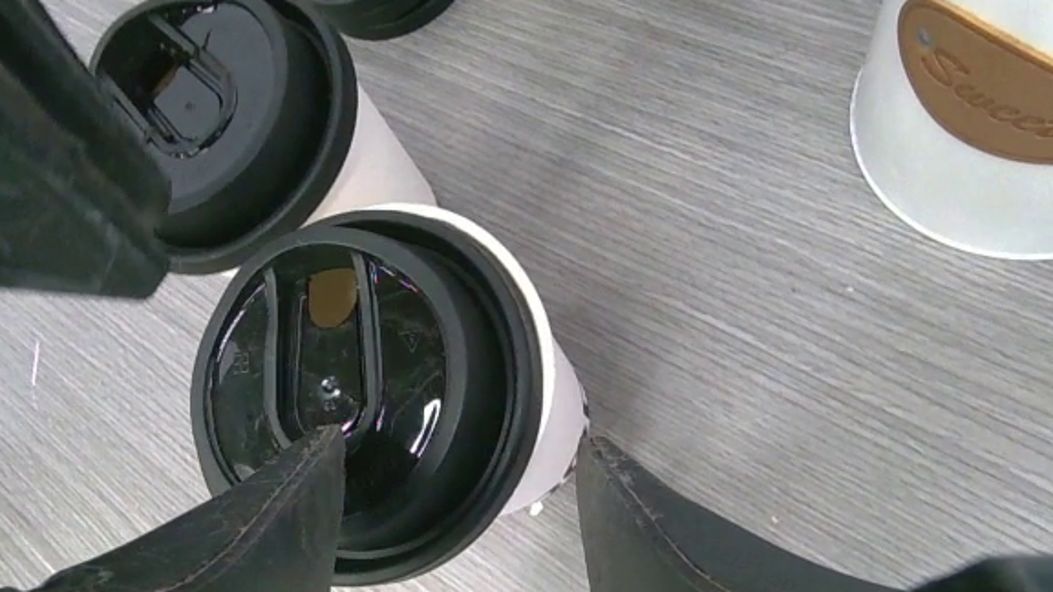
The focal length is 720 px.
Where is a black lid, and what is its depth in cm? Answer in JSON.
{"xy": [355, 329], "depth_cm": 16.0}
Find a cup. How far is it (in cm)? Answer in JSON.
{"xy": [953, 92], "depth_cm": 17.1}
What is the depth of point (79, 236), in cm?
13.7
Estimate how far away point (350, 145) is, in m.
0.20
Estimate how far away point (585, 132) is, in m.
0.29
